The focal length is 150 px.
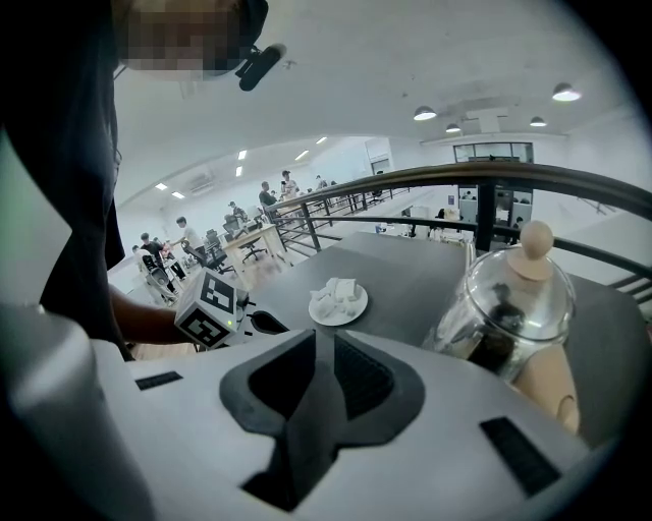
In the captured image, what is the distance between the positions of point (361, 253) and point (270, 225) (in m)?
2.131

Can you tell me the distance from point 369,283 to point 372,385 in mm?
376

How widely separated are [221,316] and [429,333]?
343 mm

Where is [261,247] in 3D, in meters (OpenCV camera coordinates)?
(-1.668, -0.273, 3.774)

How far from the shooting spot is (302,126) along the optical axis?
8.969ft

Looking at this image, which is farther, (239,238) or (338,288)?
(239,238)

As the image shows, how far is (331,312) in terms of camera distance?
357mm

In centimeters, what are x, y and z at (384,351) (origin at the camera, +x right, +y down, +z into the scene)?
(3.0, 4.9, 7.1)

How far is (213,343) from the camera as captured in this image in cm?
16.6

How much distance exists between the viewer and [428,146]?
15.073 ft

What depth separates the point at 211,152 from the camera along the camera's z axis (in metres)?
2.118

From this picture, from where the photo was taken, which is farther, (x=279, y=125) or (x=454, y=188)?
(x=454, y=188)

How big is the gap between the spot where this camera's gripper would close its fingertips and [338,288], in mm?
306

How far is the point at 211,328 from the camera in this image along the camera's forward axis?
15.8 cm

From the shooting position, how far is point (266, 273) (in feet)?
8.956

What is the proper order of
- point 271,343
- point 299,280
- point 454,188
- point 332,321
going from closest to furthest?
point 271,343 < point 332,321 < point 299,280 < point 454,188

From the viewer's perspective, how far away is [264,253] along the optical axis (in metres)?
3.762

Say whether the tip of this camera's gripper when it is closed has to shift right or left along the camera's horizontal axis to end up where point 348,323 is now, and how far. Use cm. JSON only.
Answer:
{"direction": "right", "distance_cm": 5.7}

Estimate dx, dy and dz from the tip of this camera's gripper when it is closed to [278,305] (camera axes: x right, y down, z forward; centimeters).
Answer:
(-14.0, 9.3, 34.6)

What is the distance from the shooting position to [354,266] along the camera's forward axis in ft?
1.764

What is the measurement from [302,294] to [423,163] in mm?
6933

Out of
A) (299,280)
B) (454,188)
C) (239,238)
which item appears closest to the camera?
(299,280)

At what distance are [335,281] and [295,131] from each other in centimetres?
375.0

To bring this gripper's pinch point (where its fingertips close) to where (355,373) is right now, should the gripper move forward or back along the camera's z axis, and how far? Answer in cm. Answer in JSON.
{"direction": "back", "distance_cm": 2.4}

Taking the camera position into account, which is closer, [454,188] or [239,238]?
[239,238]

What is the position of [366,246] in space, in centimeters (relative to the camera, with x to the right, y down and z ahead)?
(17.1, -5.0, 64.9)

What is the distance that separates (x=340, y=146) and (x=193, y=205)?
5.561 m
